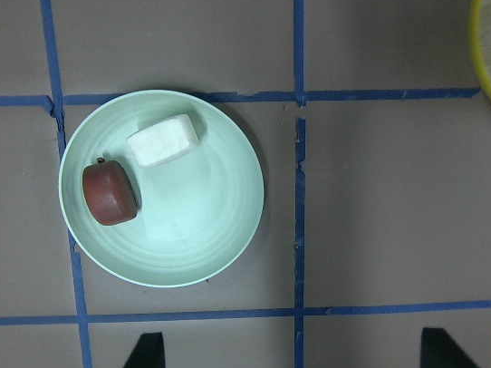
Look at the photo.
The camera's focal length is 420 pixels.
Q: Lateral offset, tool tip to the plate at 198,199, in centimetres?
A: left: 7.6 centimetres
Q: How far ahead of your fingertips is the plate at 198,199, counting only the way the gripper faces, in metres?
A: ~0.285 metres
